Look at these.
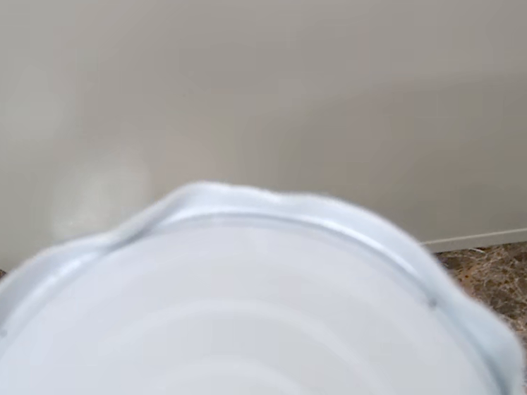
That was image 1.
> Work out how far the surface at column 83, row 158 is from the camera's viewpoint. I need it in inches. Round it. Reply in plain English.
8 inches from the camera.
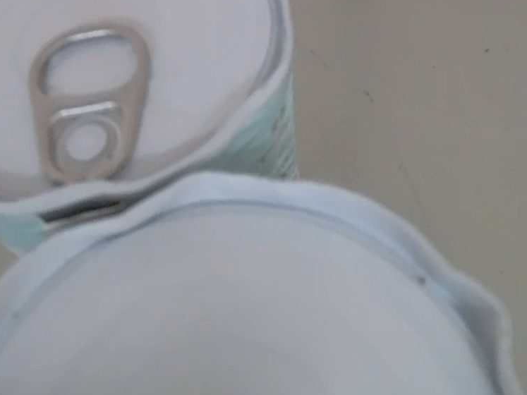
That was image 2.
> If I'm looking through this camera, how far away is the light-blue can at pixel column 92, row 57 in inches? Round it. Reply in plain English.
3 inches or so.
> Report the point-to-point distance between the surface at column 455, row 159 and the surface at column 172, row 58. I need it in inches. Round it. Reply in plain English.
Roughly 4 inches.
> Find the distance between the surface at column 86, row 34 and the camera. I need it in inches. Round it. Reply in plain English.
Its depth is about 4 inches.
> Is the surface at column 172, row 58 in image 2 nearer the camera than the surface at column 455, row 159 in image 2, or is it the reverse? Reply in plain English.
The surface at column 172, row 58 in image 2 is the nearer one.
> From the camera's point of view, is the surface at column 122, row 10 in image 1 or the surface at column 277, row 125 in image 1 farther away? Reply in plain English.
The farther one is the surface at column 277, row 125 in image 1.
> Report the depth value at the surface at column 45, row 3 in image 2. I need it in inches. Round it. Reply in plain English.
Estimated at 4 inches.
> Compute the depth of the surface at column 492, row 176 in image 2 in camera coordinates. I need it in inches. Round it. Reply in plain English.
Roughly 5 inches.
